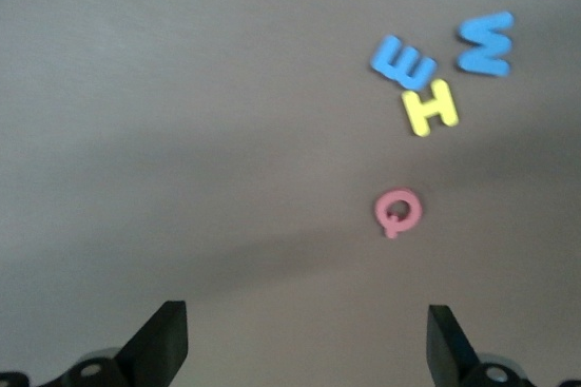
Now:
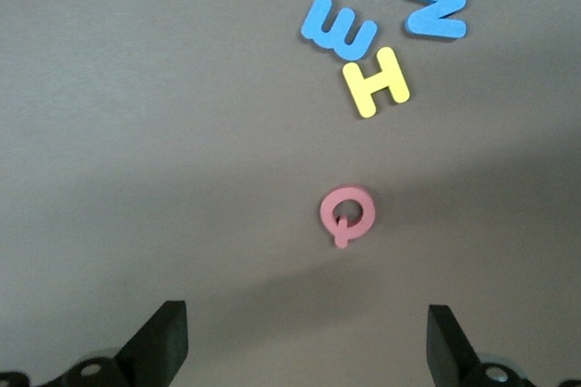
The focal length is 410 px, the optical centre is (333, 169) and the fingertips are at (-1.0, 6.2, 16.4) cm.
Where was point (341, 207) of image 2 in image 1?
[393, 206]
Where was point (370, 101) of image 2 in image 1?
[424, 122]
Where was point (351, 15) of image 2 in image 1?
[414, 53]
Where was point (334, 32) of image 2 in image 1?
[399, 66]
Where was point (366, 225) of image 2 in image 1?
[412, 221]
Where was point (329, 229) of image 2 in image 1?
[381, 222]
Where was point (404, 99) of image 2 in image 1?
[453, 123]
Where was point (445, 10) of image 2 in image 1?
[492, 52]
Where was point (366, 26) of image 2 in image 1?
[426, 63]
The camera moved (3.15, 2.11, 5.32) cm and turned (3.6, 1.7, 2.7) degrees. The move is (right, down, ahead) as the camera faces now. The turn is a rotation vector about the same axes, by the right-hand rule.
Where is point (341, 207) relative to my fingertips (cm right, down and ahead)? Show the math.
Match in image 1: (393, 206)
Lens distortion: small
With the camera's turn undone = (393, 206) rotated by (-3.6, -1.7, -2.7) degrees = (383, 229)
Disparity in x = 383 − 341 = 42 px
Pixels from centre = 383 − 333 = 50 px
Depth = (focal length × move right − pixels from centre × move ahead) ÷ disparity = (410 × 3.15 − 50 × 5.32) ÷ 42 = (1291.5 − 266) ÷ 42 = 1025.5 ÷ 42 = 24.4 cm
Right of the camera = (x − centre x) × depth ÷ focal length = (341 − 333) × 24.4 ÷ 410 = 0.5 cm
Down from the camera = (y − centre y) × depth ÷ focal length = (207 − 169) × 24.4 ÷ 410 = 2.3 cm
From the fingertips = (right, down, depth) − fingertips = (0.5, 2.3, 24.4) − (-1.0, 6.2, 16.4) = (1.5, -3.9, 8.0) cm
If I closed now, would that point be between the fingertips? no
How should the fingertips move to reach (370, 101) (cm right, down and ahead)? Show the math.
Match in image 1: (424, 122)
Lens distortion: small
With the camera's turn undone = (424, 122) rotated by (-3.6, -1.7, -2.7) degrees = (409, 144)
Disparity in y = 144 − 101 = 43 px
Pixels from centre = 144 − 169 = -25 px
Depth = (focal length × move down − pixels from centre × move ahead) ÷ disparity = (410 × 2.11 − (-25) × 5.32) ÷ 43 = (865.1 − (-133)) ÷ 43 = 998.1 ÷ 43 = 23.2 cm
Right of the camera = (x − centre x) × depth ÷ focal length = (370 − 333) × 23.2 ÷ 410 = 2.1 cm
Down from the camera = (y − centre y) × depth ÷ focal length = (101 − 169) × 23.2 ÷ 410 = -3.8 cm
From the fingertips = (right, down, depth) − fingertips = (2.1, -3.8, 23.2) − (-1.0, 6.2, 16.4) = (3.1, -10.0, 6.8) cm
If I closed now, would that point be between the fingertips? no
